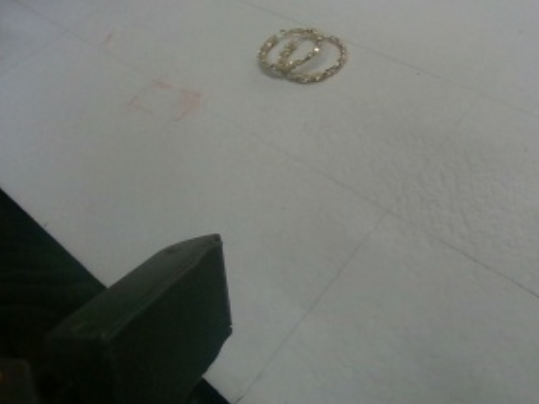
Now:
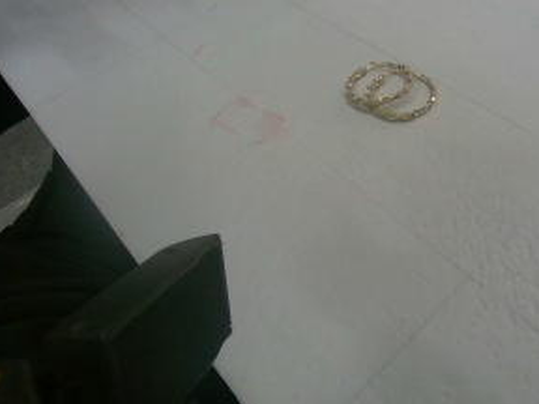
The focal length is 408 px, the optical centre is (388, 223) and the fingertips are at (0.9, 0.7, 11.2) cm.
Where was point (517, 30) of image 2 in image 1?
out of view
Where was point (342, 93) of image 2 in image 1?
[255, 62]
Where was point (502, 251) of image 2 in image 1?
[416, 184]
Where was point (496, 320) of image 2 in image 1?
[415, 245]
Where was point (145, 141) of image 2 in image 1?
[60, 133]
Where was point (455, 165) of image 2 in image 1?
[368, 114]
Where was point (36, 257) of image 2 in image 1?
out of view
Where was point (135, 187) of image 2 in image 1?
[55, 179]
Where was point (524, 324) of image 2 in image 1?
[441, 244]
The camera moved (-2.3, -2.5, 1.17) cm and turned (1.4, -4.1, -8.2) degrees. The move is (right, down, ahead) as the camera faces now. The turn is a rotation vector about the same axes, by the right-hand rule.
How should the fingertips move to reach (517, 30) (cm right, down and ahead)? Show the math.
Match in image 1: out of view, so can't triangulate
Depth: about 28.2 cm
Right of the camera: about 9.0 cm
Down from the camera: about -13.5 cm
Offset = (right, down, depth) - fingertips = (9.0, -13.5, 28.2) - (0.9, 0.7, 11.2) = (8.1, -14.2, 17.0) cm
If I closed now, would that point be between the fingertips? no
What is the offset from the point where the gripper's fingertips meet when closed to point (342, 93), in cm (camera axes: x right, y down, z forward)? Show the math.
Match in image 1: (255, 62)
Lens distortion: small
With the camera's turn undone = (255, 62) rotated by (-1.4, 4.1, 8.2) degrees = (310, 61)
Shift in x = 310 - 342 = -32 px
Pixels from centre = 310 - 388 = -78 px
Depth = (focal length * move right - pixels from centre * move ahead) / shift = (408 * (-2.3) - (-78) * 1.17) / (-32) = (-938.4 - (-91.26)) / (-32) = -847.14 / (-32) = 26.5 cm
Right of the camera = (x - centre x) * depth / focal length = (342 - 388) * 26.5 / 408 = -3.0 cm
Down from the camera = (y - centre y) * depth / focal length = (93 - 223) * 26.5 / 408 = -8.4 cm
Offset = (right, down, depth) - fingertips = (-3.0, -8.4, 26.5) - (0.9, 0.7, 11.2) = (-3.9, -9.1, 15.3) cm
If I closed now, would that point be between the fingertips? no
